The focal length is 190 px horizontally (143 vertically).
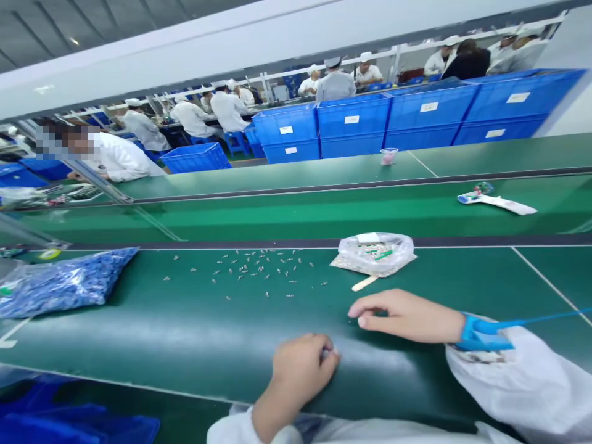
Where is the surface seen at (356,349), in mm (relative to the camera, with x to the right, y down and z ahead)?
(99, 276, 319)

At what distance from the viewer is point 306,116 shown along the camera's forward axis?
61.70 inches

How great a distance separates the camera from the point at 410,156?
0.89 meters

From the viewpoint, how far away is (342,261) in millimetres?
437

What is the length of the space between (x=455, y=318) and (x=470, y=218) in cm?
55.0

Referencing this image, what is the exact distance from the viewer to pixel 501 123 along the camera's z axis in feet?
5.14

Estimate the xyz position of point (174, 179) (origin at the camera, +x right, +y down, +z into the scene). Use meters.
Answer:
(-0.946, -0.441, 1.497)

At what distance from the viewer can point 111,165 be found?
118.8cm

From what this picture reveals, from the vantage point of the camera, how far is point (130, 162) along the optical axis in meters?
1.19

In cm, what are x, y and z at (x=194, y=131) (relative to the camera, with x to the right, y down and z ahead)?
(-175.8, -205.5, 332.9)

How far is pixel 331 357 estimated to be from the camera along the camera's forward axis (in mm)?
297

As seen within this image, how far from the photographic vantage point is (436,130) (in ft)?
5.35

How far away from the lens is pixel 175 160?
199.3cm
